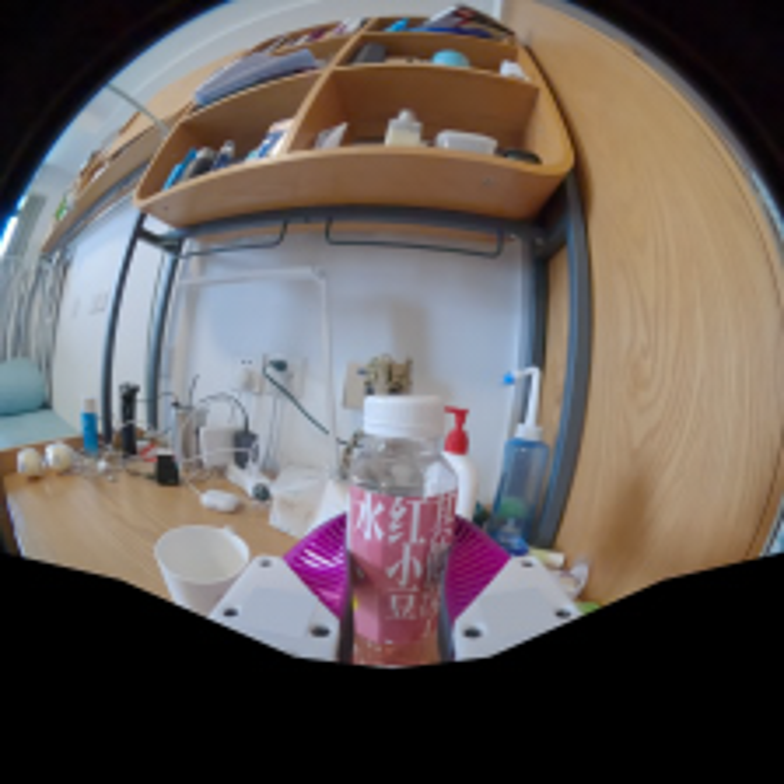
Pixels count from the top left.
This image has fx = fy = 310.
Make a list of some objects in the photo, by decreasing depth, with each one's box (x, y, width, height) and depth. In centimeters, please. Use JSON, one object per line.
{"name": "white computer mouse", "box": [200, 490, 42, 21], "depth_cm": 38.0}
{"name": "small blue bottle", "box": [486, 368, 64, 188], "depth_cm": 37.0}
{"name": "white plastic bottle", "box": [444, 406, 36, 116], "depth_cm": 33.4}
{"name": "white plastic box", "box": [434, 130, 63, 24], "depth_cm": 29.2}
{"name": "white cup", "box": [154, 525, 94, 91], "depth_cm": 17.6}

